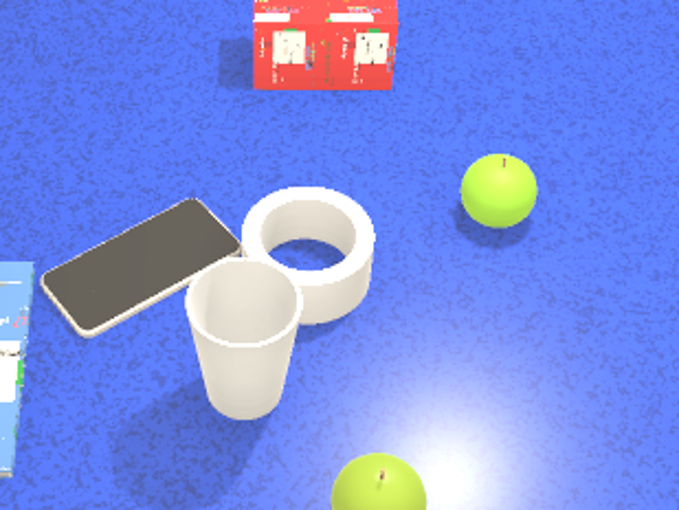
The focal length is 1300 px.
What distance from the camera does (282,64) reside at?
46.43 inches

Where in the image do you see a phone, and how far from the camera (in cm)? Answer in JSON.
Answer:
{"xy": [139, 267], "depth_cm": 104.4}

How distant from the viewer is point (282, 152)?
1149mm

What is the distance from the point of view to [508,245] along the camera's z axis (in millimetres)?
1090

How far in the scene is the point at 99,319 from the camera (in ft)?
3.301

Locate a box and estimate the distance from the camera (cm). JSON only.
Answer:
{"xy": [324, 34], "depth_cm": 115.4}

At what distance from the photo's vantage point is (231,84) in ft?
3.952

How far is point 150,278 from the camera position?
1.037 metres
